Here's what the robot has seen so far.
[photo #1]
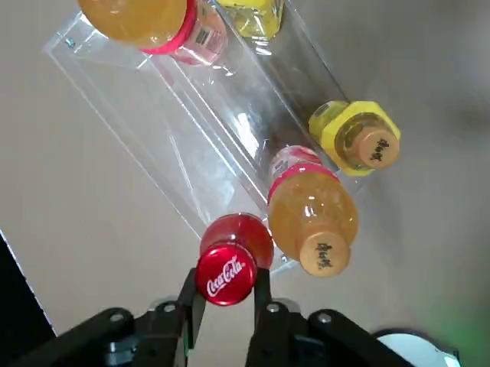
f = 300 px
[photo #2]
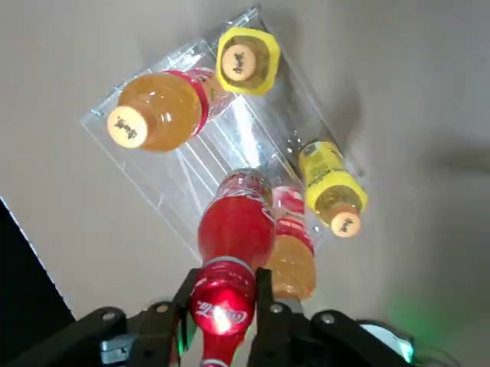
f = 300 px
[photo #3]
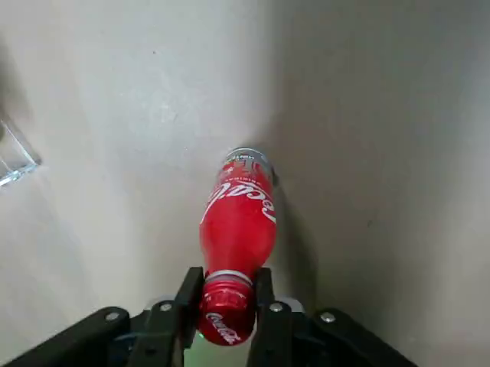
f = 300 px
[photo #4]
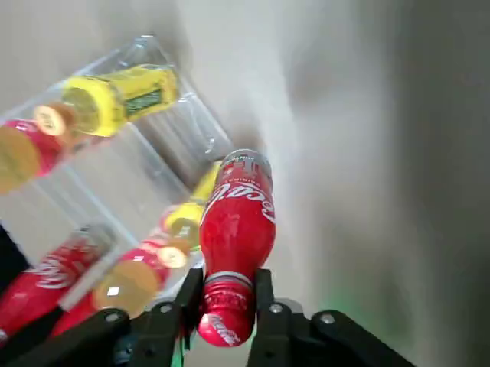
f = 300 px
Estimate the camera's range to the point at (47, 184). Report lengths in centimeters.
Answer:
63.7 cm
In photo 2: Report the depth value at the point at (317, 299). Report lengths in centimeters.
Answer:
61.2 cm
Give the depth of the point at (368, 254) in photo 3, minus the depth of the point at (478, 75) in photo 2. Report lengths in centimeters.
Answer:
-9.2 cm
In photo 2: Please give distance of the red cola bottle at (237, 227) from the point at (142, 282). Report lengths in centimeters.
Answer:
56.5 cm
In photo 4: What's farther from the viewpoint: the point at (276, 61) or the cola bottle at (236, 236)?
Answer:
The point at (276, 61)
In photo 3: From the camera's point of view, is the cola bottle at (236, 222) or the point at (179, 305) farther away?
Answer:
The cola bottle at (236, 222)
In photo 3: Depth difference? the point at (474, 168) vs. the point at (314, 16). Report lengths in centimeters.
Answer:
3.8 cm
